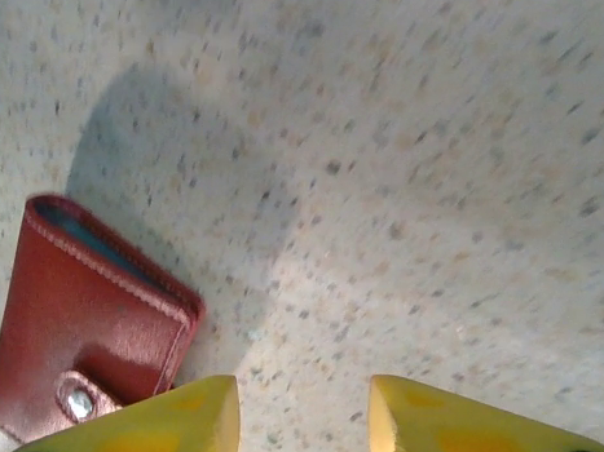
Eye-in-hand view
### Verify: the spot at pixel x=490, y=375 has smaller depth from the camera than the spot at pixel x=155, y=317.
yes

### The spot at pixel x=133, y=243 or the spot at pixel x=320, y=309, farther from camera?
spot at pixel x=133, y=243

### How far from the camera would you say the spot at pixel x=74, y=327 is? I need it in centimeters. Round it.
17

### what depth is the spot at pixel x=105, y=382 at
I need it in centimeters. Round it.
17

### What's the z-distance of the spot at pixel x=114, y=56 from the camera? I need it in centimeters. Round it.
16

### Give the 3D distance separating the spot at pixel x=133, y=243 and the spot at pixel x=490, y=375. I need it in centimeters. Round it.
12

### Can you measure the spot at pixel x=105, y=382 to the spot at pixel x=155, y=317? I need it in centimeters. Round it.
4

